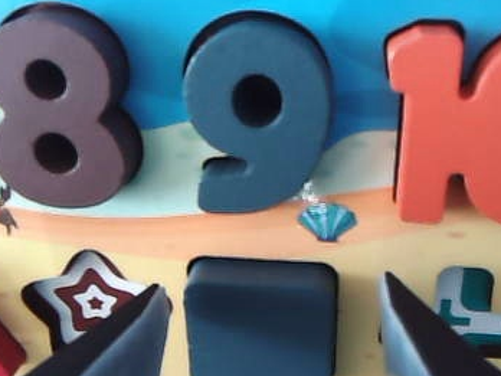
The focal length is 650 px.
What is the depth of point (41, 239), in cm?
15.4
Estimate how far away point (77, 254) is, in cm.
15.6
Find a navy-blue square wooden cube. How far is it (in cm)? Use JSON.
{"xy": [262, 316], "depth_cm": 14.8}
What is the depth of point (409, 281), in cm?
15.2
